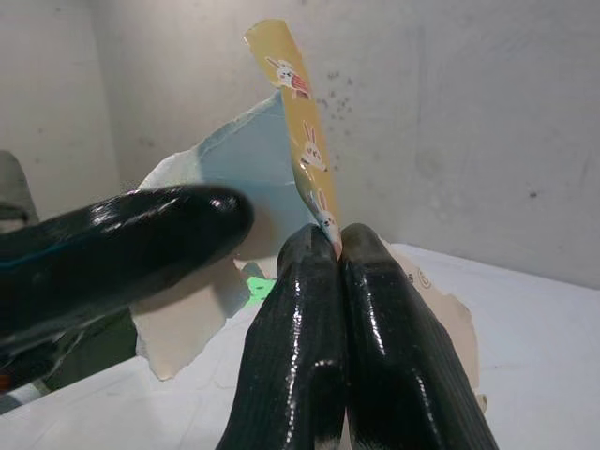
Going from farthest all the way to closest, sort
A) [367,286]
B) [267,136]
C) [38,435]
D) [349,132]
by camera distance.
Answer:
[349,132], [38,435], [267,136], [367,286]

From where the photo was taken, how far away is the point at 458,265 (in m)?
0.618

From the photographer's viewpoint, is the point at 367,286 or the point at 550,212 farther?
the point at 550,212

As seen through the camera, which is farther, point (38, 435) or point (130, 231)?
point (38, 435)

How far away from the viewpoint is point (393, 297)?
0.213ft

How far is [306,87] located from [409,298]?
0.229 feet

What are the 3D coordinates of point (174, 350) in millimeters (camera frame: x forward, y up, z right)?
(124, -43, -41)

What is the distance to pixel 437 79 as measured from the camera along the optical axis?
0.610 meters

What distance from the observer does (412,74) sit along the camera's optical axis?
0.637m

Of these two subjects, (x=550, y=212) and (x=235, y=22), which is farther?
(x=235, y=22)

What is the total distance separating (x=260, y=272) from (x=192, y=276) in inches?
0.92

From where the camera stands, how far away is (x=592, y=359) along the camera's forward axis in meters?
0.371

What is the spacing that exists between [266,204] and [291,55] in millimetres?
49

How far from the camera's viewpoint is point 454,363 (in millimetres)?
60

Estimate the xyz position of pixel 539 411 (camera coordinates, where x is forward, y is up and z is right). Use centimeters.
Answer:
(30.9, -15.8, 19.8)

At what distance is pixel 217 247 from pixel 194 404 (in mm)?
262

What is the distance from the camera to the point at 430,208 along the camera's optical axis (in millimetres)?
670

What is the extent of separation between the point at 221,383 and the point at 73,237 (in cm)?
28.7

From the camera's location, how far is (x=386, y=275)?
7.0 centimetres

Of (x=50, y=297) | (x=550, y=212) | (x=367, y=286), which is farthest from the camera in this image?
(x=550, y=212)

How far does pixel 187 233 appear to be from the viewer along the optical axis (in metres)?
0.109

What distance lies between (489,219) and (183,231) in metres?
0.600

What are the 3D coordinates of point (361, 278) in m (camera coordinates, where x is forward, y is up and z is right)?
(0.070, -0.011, 0.012)
